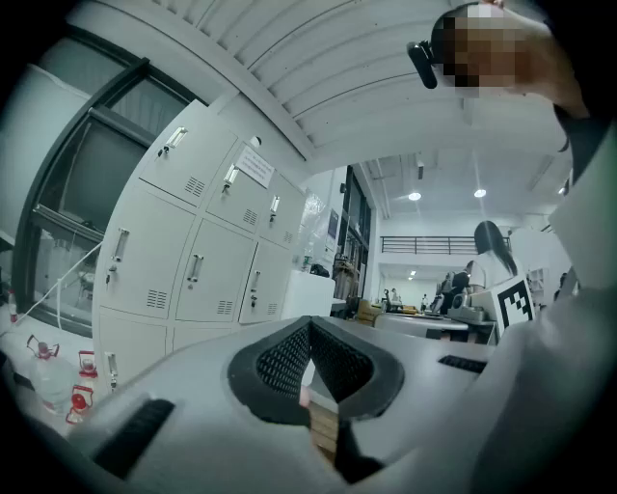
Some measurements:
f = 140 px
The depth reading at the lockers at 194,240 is 19.1 inches.
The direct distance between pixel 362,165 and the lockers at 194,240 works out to 188.6 inches.
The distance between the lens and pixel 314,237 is 46.9 inches.
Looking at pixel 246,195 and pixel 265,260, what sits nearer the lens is pixel 246,195.
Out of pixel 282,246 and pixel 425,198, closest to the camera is pixel 282,246.
